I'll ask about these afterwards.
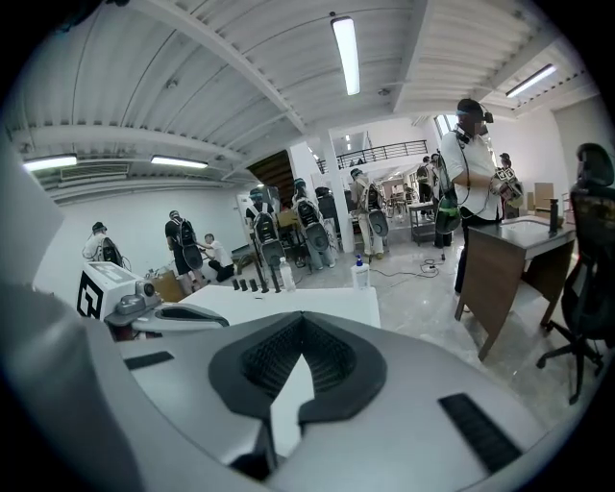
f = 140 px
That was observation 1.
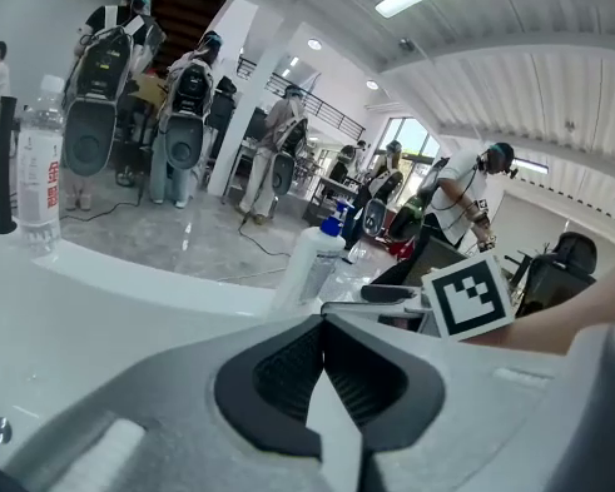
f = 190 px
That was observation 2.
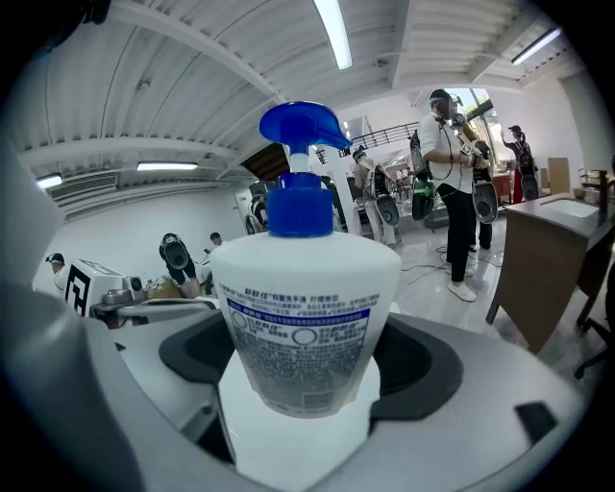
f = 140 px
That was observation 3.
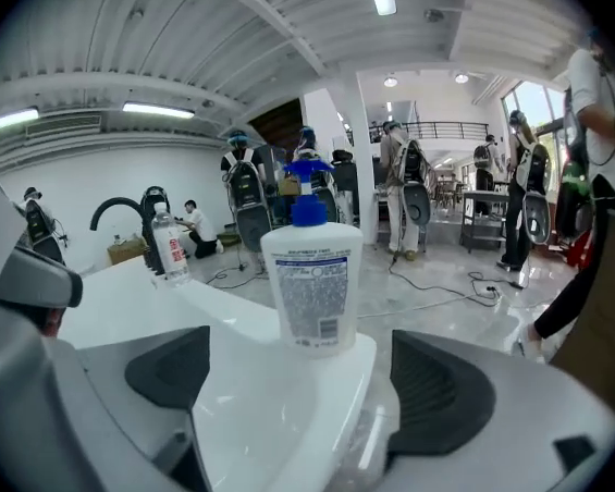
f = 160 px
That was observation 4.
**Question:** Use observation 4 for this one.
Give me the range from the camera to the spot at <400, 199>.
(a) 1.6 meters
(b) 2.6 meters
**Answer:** a

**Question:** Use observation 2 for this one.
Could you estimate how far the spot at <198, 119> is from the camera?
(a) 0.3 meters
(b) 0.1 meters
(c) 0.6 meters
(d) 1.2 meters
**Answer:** d

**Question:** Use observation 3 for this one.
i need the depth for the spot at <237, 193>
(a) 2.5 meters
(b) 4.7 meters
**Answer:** b

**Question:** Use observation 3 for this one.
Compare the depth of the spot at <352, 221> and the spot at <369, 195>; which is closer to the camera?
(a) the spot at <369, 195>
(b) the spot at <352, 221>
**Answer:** a

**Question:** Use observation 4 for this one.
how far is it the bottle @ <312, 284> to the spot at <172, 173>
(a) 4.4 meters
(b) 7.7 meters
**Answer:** a

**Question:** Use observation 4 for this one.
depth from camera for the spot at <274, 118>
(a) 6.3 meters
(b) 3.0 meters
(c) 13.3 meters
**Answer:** b

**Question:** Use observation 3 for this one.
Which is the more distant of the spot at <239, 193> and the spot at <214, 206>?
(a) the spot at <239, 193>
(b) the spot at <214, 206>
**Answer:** a

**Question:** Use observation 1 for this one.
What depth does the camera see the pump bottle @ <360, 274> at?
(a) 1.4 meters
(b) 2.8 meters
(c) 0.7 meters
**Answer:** c

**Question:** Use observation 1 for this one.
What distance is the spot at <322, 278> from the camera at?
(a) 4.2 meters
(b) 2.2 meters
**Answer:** b

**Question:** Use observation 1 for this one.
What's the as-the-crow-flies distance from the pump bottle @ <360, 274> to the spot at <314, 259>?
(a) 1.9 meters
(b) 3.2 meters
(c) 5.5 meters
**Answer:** a

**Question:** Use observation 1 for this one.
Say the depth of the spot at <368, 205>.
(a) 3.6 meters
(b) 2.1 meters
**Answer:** b

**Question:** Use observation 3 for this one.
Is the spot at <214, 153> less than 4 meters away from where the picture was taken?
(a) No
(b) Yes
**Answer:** b

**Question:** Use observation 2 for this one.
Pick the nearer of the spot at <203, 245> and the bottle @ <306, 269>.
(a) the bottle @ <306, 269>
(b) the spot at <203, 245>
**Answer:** a

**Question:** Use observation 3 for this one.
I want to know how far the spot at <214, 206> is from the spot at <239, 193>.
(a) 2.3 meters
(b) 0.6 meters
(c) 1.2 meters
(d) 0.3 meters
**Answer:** c

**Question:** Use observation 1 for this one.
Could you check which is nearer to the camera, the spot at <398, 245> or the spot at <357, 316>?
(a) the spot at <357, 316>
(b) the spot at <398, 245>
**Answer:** a

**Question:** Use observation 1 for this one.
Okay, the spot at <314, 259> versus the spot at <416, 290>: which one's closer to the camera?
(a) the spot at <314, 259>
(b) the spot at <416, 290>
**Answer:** b

